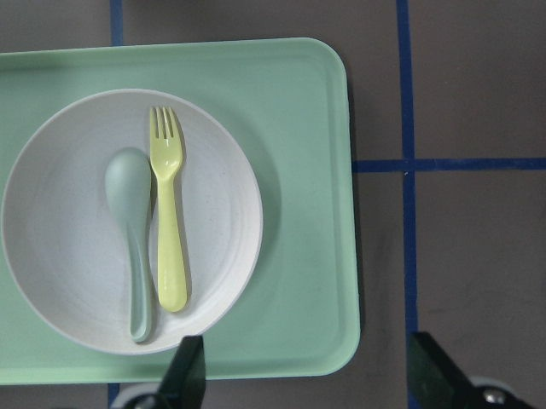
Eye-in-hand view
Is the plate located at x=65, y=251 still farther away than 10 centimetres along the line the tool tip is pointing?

Yes

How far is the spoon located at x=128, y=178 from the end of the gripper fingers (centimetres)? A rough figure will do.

21 centimetres

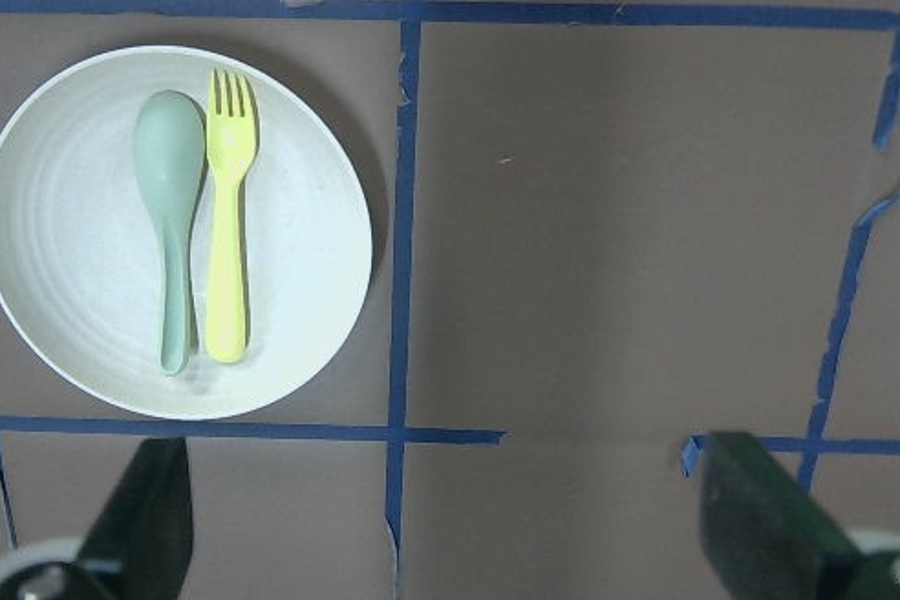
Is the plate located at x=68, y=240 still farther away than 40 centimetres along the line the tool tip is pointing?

No

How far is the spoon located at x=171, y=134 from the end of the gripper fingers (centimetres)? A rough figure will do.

30 centimetres

